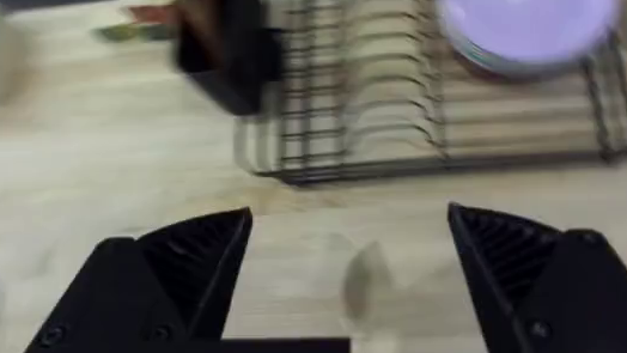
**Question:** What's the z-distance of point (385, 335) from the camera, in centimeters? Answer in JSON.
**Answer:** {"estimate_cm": 41.8}

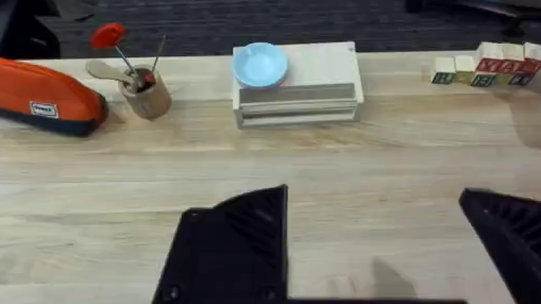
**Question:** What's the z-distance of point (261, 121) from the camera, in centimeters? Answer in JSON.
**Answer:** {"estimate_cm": 58.7}

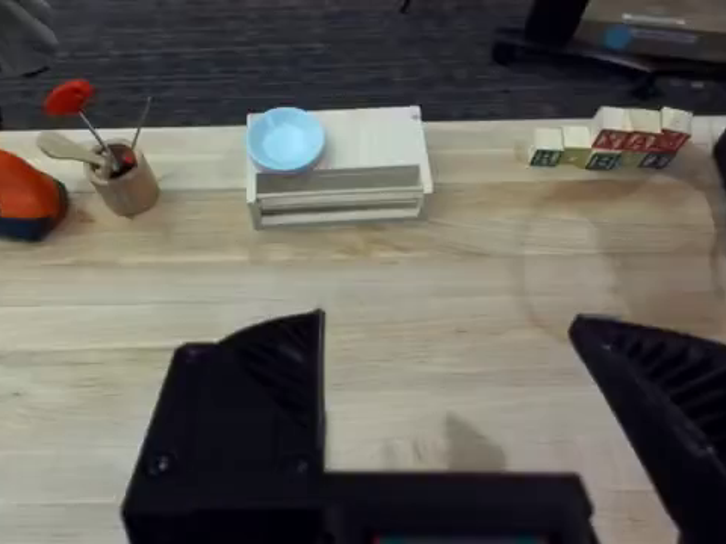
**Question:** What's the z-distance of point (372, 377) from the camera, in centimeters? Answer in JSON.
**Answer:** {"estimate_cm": 51.9}

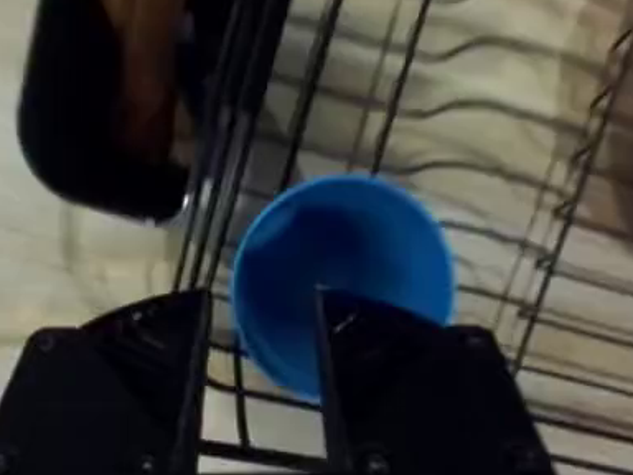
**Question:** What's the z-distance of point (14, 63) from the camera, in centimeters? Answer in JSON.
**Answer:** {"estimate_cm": 27.8}

